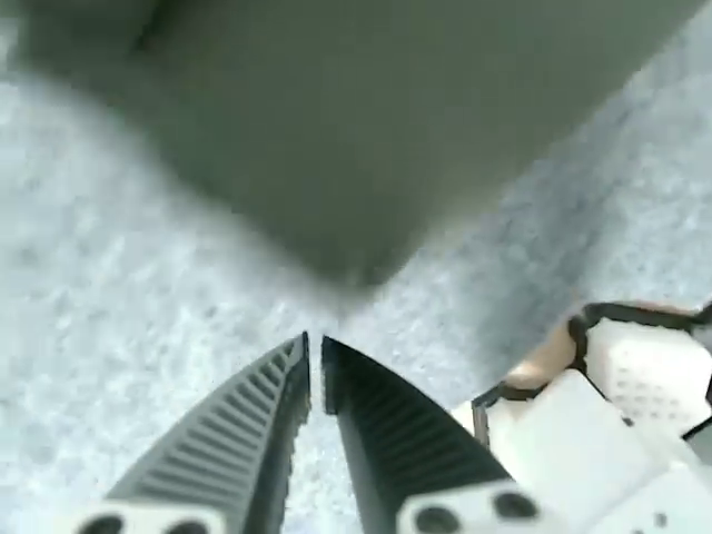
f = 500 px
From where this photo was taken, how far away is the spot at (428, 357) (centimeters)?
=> 20.6 cm
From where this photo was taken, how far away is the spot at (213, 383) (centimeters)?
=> 19.1 cm
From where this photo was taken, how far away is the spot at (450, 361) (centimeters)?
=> 20.9 cm
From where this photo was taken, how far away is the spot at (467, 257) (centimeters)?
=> 18.5 cm
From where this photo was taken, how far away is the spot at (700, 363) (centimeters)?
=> 22.3 cm
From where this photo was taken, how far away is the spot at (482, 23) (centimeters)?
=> 14.4 cm
